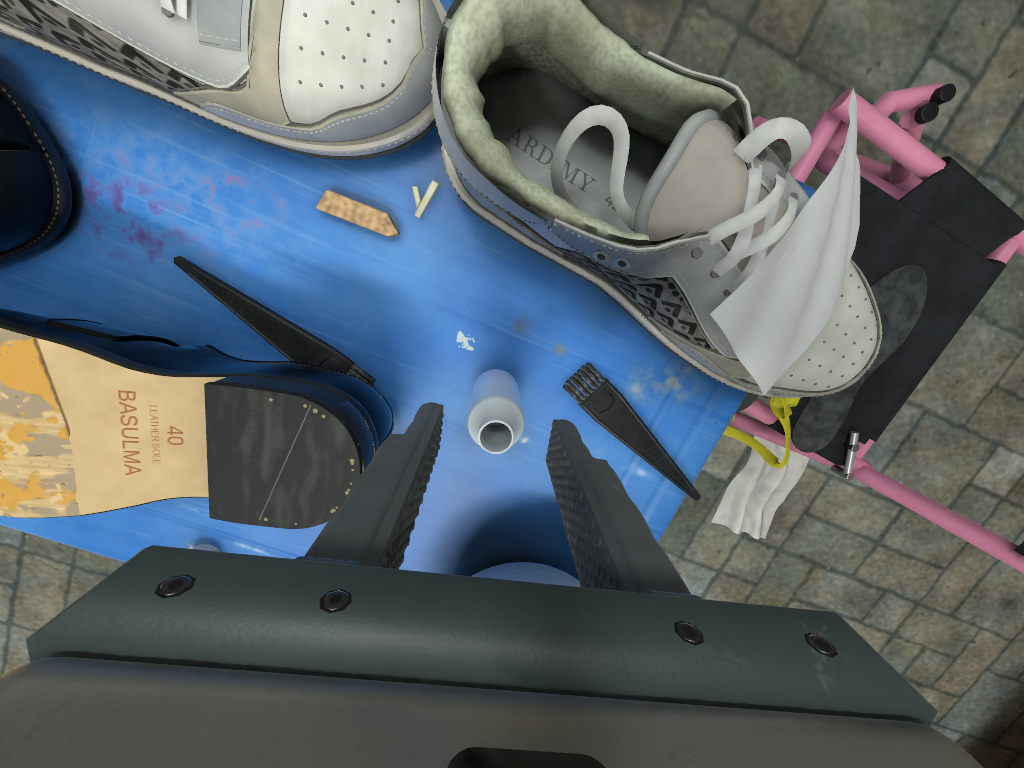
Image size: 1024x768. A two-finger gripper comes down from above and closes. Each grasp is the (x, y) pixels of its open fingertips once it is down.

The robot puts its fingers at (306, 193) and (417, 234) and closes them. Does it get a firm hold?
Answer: Yes

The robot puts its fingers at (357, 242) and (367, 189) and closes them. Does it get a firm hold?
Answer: Yes

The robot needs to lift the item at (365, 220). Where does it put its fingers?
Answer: [[355, 245], [370, 186]]

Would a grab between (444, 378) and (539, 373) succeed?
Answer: No

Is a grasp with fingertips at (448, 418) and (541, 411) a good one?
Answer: Yes

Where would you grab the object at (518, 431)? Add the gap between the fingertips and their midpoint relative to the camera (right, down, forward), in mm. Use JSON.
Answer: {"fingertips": [[448, 410], [541, 411]], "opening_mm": 52, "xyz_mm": [-10, 15, 228]}

